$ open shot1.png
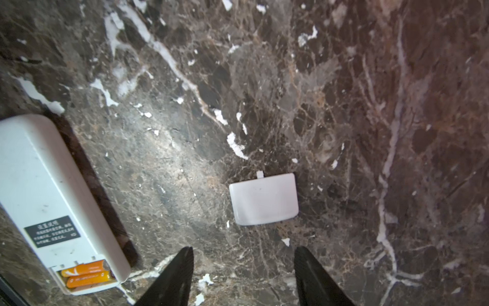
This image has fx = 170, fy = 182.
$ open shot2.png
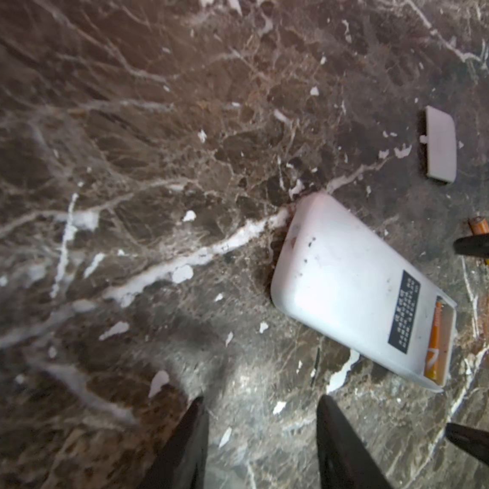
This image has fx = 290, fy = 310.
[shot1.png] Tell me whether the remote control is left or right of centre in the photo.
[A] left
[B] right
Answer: [A] left
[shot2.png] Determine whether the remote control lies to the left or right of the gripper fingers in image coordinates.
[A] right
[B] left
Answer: [A] right
